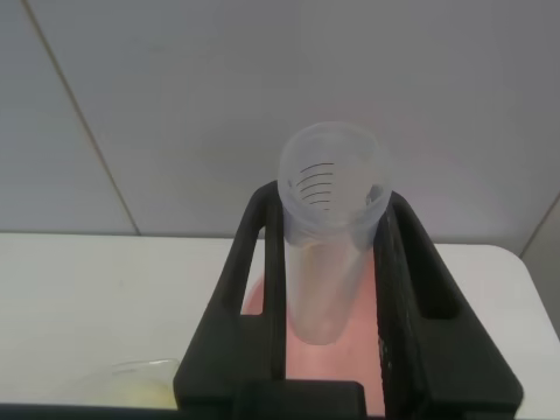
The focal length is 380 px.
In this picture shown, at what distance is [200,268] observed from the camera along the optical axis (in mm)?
369

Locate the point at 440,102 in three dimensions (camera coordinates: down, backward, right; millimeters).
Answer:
(-78, -270, 117)

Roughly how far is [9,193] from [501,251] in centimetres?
48.6

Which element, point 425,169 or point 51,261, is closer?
point 425,169

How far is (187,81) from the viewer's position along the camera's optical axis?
0.904 feet

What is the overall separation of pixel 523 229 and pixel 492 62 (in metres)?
0.186

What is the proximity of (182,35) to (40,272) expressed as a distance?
27.5 centimetres

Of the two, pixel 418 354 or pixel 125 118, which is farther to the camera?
pixel 125 118

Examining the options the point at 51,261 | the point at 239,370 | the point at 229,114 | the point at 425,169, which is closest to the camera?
the point at 239,370

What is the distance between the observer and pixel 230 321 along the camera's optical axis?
79 mm

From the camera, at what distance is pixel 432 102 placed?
271mm

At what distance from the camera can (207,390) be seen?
0.066 meters

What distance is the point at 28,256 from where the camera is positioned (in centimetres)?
39.3

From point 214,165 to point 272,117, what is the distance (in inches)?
2.81

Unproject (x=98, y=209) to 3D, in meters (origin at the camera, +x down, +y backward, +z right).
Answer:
(0.000, -0.384, -0.180)

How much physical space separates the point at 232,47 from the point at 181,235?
0.212m

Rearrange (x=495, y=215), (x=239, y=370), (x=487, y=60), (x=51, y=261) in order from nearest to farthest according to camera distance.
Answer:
(x=239, y=370), (x=487, y=60), (x=495, y=215), (x=51, y=261)

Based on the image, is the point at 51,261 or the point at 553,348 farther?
the point at 51,261

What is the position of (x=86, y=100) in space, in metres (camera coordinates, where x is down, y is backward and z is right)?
(-0.083, -0.294, -0.147)

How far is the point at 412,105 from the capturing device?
0.274 meters

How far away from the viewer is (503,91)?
26.1cm

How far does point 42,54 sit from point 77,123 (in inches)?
2.21

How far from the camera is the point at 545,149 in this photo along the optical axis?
0.960 feet
